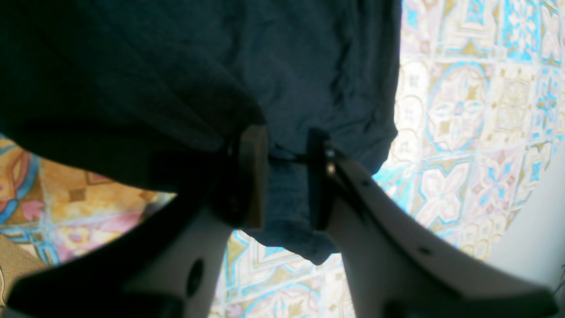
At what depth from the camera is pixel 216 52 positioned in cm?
12.8

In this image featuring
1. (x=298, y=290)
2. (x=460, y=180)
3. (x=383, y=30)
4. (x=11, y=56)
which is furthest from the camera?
(x=460, y=180)

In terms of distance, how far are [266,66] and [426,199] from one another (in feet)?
0.679

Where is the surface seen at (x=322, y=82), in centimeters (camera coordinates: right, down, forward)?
(2.5, -5.0, 15.6)

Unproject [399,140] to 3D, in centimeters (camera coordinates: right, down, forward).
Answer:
(10.2, -1.7, 21.1)

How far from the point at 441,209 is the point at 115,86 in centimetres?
29.7

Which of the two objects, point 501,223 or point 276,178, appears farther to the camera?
point 501,223

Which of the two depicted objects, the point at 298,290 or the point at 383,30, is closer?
the point at 383,30

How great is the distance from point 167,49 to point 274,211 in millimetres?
111

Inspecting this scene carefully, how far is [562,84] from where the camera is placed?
296 mm

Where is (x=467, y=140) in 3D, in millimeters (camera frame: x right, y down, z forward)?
(189, -20, 246)

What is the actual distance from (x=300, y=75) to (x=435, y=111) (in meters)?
0.146

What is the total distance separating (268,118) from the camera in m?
0.148

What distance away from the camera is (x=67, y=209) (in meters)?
0.130

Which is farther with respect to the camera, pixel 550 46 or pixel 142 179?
pixel 550 46

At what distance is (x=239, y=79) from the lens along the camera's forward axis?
0.446 ft

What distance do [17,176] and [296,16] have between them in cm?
16.9

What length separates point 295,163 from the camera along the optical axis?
0.162 m

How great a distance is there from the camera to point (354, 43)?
0.156m

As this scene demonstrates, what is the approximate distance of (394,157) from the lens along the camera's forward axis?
213mm

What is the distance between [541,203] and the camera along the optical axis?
34.7 cm

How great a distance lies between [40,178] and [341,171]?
0.150 metres

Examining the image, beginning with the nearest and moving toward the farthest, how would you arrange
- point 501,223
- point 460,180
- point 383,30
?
point 383,30 < point 460,180 < point 501,223
